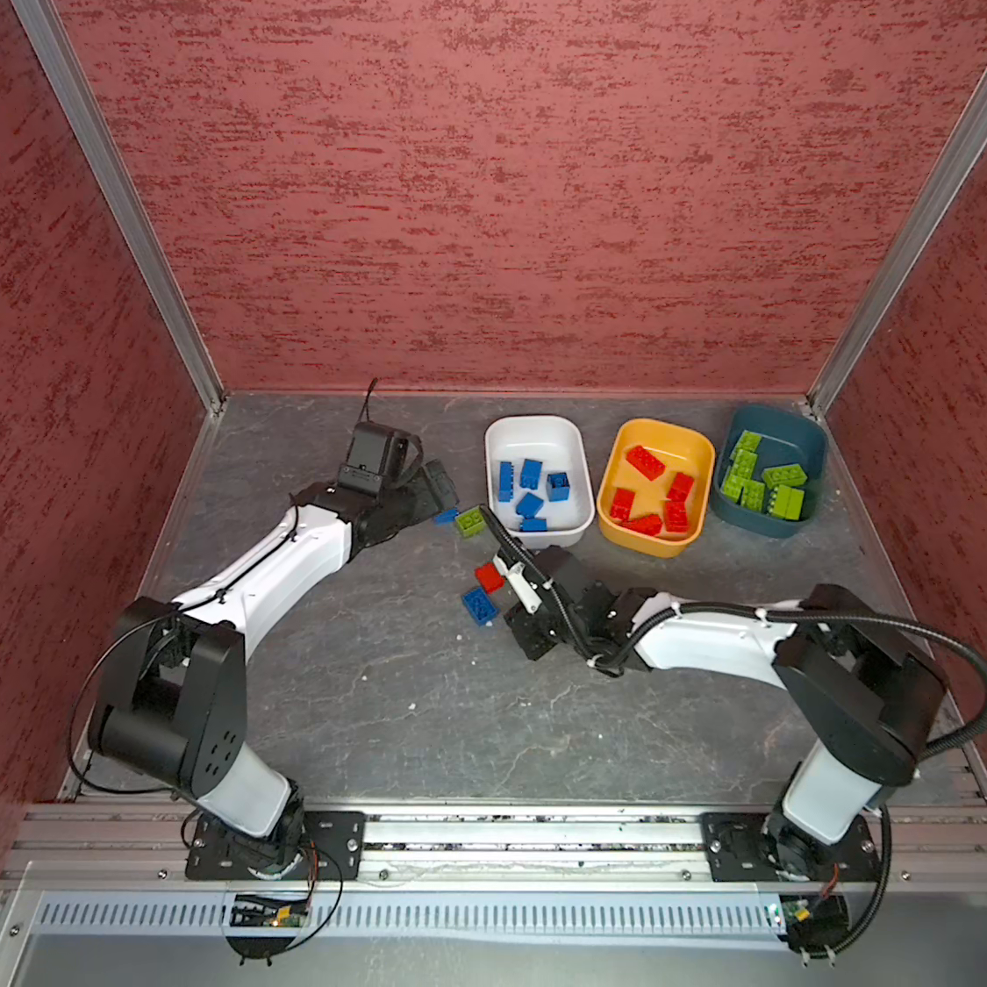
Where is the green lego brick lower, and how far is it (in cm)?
(743, 468), 108.2 cm
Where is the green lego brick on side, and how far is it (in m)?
(787, 503), 1.044 m
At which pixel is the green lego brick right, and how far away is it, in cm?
(747, 454), 110.7 cm
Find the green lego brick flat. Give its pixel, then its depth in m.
(786, 475), 1.096 m
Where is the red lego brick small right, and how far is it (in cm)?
(640, 457), 112.2 cm
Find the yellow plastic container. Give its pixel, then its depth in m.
(655, 486), 1.097 m
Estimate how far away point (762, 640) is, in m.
0.52
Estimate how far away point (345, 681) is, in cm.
88.4
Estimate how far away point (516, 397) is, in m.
1.25
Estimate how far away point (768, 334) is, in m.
1.16
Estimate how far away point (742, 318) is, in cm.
113.4
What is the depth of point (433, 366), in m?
1.22
